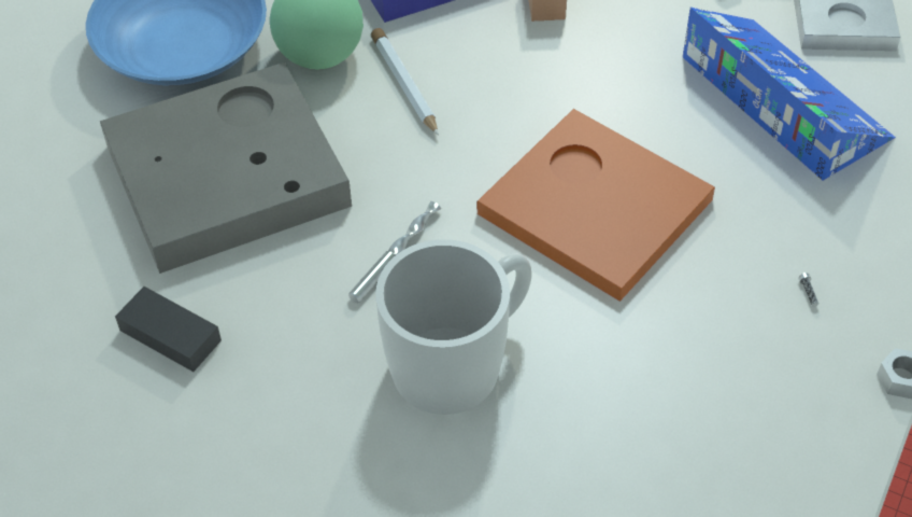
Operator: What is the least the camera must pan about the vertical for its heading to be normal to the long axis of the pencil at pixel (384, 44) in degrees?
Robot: 66
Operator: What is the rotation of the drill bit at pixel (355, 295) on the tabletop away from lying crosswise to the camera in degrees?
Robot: 56
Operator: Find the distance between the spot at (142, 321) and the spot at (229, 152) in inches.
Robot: 5.5
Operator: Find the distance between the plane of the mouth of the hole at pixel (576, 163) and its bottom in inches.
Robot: 0.2
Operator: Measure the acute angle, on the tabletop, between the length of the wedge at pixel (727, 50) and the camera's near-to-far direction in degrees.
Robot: 34
